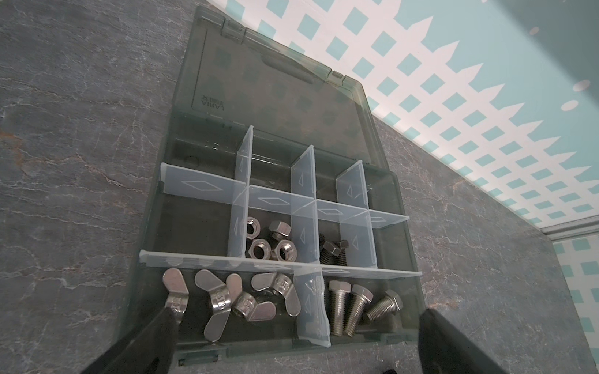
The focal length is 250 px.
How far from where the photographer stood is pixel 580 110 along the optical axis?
1.458ft

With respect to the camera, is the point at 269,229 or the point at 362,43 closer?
the point at 269,229

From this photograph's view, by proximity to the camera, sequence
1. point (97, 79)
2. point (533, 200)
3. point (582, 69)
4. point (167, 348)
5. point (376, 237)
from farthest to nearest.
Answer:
1. point (533, 200)
2. point (582, 69)
3. point (376, 237)
4. point (97, 79)
5. point (167, 348)

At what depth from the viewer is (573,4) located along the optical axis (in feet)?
1.109

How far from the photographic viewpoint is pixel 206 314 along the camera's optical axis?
0.214 meters

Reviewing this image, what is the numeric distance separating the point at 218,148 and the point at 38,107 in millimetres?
158

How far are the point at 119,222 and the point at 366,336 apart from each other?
0.262m

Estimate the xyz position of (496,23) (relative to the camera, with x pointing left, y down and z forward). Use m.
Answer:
(-0.293, -0.228, 0.368)

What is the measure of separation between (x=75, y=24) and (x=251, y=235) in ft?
0.945

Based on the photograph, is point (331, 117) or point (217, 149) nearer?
point (217, 149)

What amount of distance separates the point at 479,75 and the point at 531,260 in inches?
16.94

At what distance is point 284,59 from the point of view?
1.307 ft

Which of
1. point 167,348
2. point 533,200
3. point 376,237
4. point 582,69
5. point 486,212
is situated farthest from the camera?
point 533,200

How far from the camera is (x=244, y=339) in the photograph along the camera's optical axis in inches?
8.79

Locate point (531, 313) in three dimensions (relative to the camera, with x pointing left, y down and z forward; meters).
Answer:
(-0.449, 0.229, 0.488)

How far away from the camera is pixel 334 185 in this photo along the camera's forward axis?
35.2 centimetres

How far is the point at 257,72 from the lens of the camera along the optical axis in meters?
0.356

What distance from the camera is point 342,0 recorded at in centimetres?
37.8

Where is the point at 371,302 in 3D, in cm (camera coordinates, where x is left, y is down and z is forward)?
(-8.9, 13.3, 30.7)

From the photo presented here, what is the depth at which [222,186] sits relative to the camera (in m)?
0.227

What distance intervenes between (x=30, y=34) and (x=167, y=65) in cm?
12.0

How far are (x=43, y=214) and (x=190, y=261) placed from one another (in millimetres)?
123
